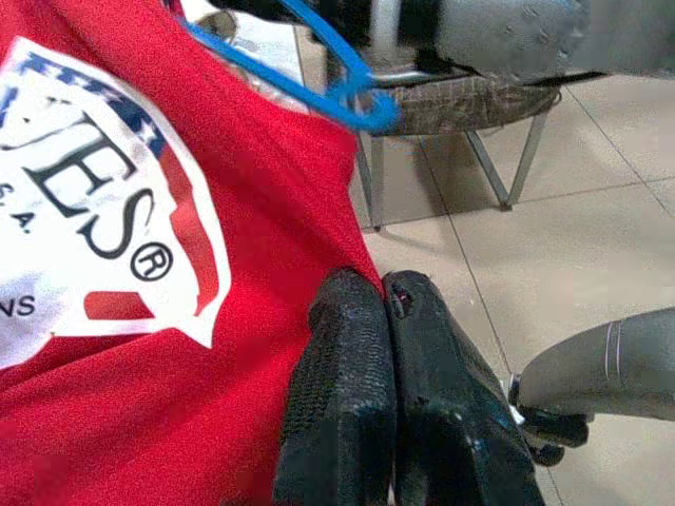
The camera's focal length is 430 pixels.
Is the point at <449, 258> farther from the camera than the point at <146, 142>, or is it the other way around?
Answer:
The more distant is the point at <449, 258>.
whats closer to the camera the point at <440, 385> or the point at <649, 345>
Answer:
Going with the point at <440, 385>.
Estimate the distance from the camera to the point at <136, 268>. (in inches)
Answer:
6.2 in from the camera.
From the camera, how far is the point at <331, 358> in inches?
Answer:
Roughly 2.6 in.
